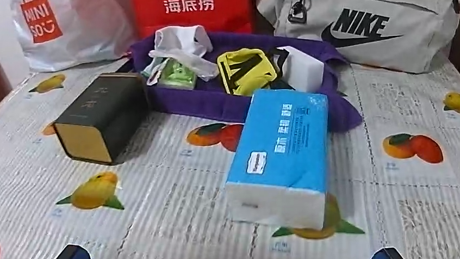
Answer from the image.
Q1. In a smallest-to-largest lineup, would putting the blue tissue pack after the grey Nike bag at (x=385, y=18) be a mistake?
A1. yes

Q2. After setting the jaws for the grey Nike bag at (x=385, y=18) and then reaching for the blue tissue pack, is the jaw gap too narrow or too wide?
A2. too wide

Q3. Of two statements, 'the grey Nike bag at (x=385, y=18) is left of the centre' and 'the grey Nike bag at (x=385, y=18) is right of the centre', which is true, the first or the second?
A3. the second

Q4. Turning the image 90 degrees counterclockwise, in which half would the grey Nike bag at (x=385, y=18) land, top or bottom?
A4. top

